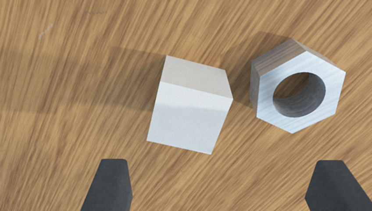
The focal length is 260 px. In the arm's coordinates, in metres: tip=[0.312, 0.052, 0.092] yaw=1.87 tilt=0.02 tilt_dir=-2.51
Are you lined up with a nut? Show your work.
Nut: at (304, 102)
Spot straight below the gripper: (215, 140)
Offset right in the picture ~ 0.041 m
Offset up in the picture ~ 0.007 m
Picture right, in the arm's axes = (cos(yaw), sin(yaw)) = (cos(1.87), sin(1.87)) = (-0.295, 0.956)
Picture up, in the arm's axes = (-sin(yaw), cos(yaw)) = (-0.956, -0.295)
Move = offset right * picture right + offset up * picture up = 0.041 * (-0.295, 0.956) + 0.007 * (-0.956, -0.295) = (-0.019, 0.037) m
Target = tip + move = (0.312, 0.052) + (-0.019, 0.037) = (0.293, 0.089) m
Length of the move = sqrt((-0.019)**2 + 0.037**2) = 0.042 m
Lined up (within 0.02 m)? 0.042 >= 0.02, so no
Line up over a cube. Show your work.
Cube: at (190, 105)
Spot straight below the gripper: (215, 140)
Offset right in the picture ~ -0.010 m
Offset up in the picture ~ 0.017 m
Picture right, in the arm's axes = (cos(yaw), sin(yaw)) = (cos(1.87), sin(1.87)) = (-0.295, 0.956)
Picture up, in the arm's axes = (-sin(yaw), cos(yaw)) = (-0.956, -0.295)
Move = offset right * picture right + offset up * picture up = -0.010 * (-0.295, 0.956) + 0.017 * (-0.956, -0.295) = (-0.013, -0.015) m
Target = tip + move = (0.312, 0.052) + (-0.013, -0.015) = (0.299, 0.037) m
Length of the move = sqrt((-0.013)**2 + (-0.015)**2) = 0.01985 m
Lined up to begin with (within 0.02 m)? 0.01985 < 0.02, so yes
